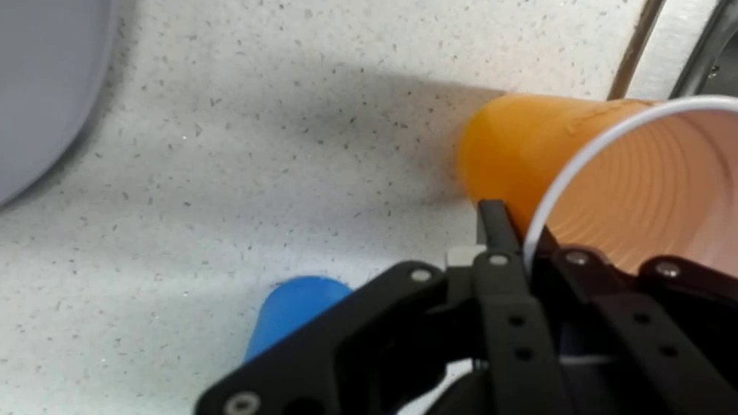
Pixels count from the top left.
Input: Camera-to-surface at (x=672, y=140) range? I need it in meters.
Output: 0.178 m.
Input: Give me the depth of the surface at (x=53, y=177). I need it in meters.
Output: 0.264 m.
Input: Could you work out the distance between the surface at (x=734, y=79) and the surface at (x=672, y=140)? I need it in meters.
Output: 0.120 m.
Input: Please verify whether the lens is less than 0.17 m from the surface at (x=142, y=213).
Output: No.
